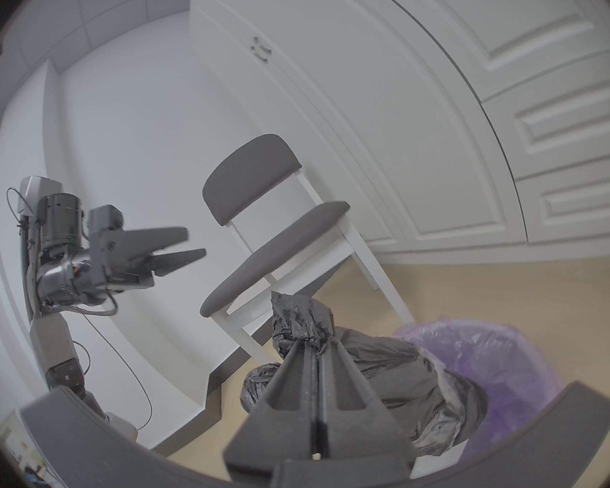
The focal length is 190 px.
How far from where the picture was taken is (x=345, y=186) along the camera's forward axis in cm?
71.6

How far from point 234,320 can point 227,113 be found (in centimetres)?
118.3

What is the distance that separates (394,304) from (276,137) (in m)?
0.66

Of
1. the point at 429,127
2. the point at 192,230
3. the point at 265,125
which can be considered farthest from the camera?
the point at 192,230

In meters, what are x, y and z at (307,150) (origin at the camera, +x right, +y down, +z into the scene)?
(0.007, -0.390, 0.730)

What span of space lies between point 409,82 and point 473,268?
0.57 meters

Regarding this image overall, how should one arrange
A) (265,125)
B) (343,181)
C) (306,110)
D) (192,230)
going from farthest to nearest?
1. (192,230)
2. (265,125)
3. (343,181)
4. (306,110)

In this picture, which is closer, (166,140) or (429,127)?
(429,127)

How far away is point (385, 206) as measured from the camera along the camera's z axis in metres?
0.62

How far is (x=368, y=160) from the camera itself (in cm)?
54.8

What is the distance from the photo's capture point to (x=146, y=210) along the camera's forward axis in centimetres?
81.2

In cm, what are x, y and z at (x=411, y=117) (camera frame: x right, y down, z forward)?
(25.6, -30.7, 35.9)

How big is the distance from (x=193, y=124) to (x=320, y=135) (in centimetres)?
82.1

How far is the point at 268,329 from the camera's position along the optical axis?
1.01 meters

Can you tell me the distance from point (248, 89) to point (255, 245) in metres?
0.80

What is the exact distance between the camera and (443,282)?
0.53 metres

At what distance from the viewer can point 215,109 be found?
3.073 ft

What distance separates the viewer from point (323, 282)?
1157mm

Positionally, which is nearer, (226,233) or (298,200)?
(226,233)

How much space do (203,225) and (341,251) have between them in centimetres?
85.1

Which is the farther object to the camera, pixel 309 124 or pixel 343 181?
pixel 343 181

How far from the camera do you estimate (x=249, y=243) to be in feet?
3.35

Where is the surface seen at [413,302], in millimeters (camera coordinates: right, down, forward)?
(365, 200, 560)
